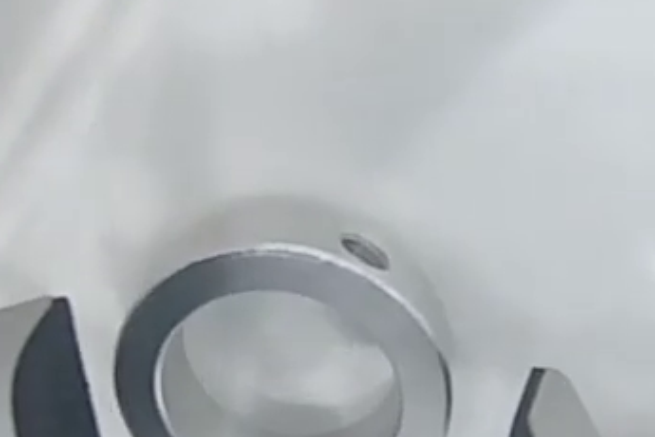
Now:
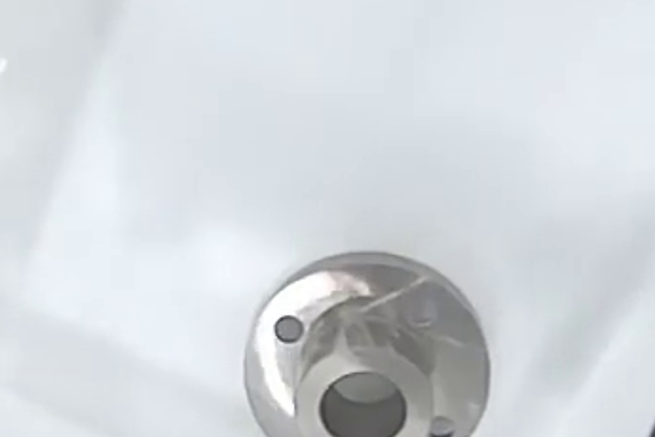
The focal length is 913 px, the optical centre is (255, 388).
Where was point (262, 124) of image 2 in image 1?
out of view
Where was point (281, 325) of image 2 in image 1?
out of view
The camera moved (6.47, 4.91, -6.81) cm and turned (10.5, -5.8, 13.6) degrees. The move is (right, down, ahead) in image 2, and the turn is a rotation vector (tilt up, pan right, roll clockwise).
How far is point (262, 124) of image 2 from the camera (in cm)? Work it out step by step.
Same point in image 1: out of view, so can't triangulate
Estimated depth ~ 19.0 cm
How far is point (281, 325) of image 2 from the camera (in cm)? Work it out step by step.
Same point in image 1: out of view, so can't triangulate
Estimated depth ~ 20.1 cm
